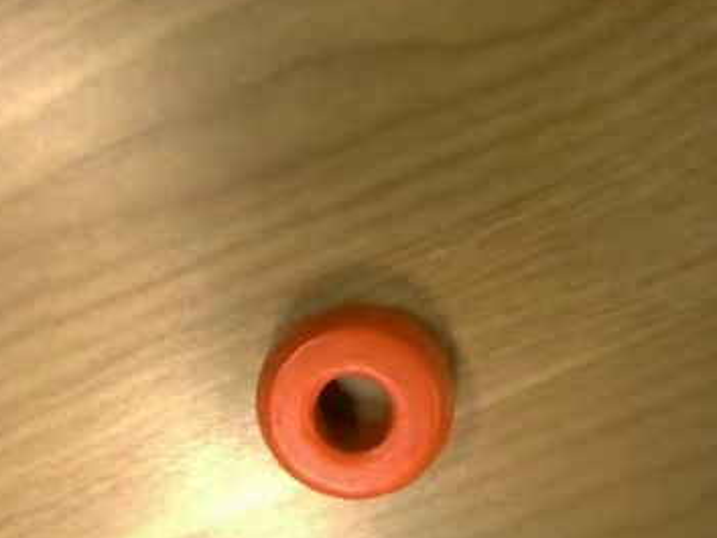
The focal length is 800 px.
distance from camera to pixel <106, 21>	18.2 cm
viewer distance to pixel <313, 61>	18.2 cm
pixel <271, 250> observed depth	18.6 cm
lens-to-pixel <669, 405> distance	18.8 cm
pixel <624, 76> camera distance	18.1 cm
